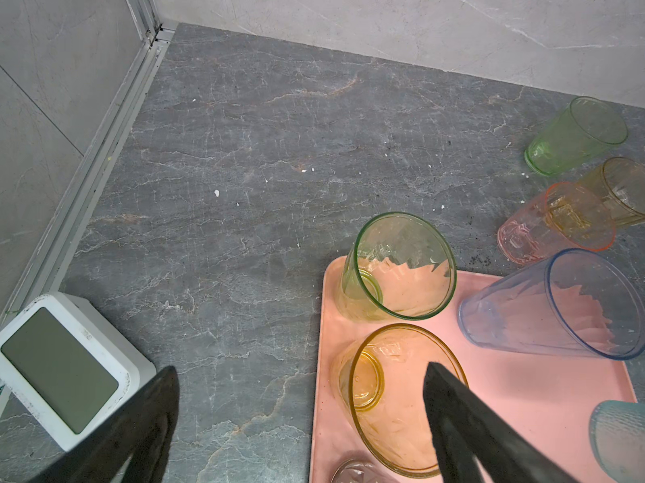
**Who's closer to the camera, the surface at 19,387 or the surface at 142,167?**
I'd say the surface at 19,387.

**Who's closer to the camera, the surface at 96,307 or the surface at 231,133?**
I'd say the surface at 96,307.

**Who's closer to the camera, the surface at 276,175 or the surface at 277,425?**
I'd say the surface at 277,425.

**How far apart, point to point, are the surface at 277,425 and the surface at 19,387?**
About 23.6 centimeters.

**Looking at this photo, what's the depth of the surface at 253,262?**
34.4 centimeters from the camera.

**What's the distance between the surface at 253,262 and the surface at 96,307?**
approx 18.4 centimeters

